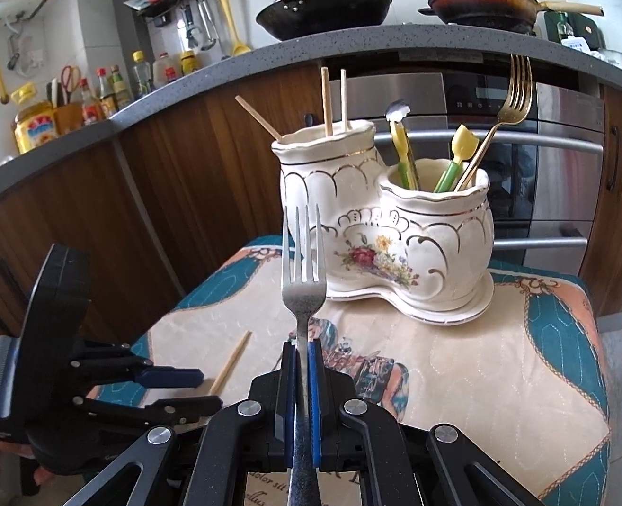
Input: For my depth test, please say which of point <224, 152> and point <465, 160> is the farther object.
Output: Point <224, 152>
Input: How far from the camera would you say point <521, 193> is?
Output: ~46.0 cm
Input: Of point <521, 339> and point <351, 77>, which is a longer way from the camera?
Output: Point <351, 77>
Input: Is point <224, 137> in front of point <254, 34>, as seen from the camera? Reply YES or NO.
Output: YES
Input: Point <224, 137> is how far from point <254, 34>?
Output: ~65.9 cm
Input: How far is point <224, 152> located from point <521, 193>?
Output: ~58.6 cm
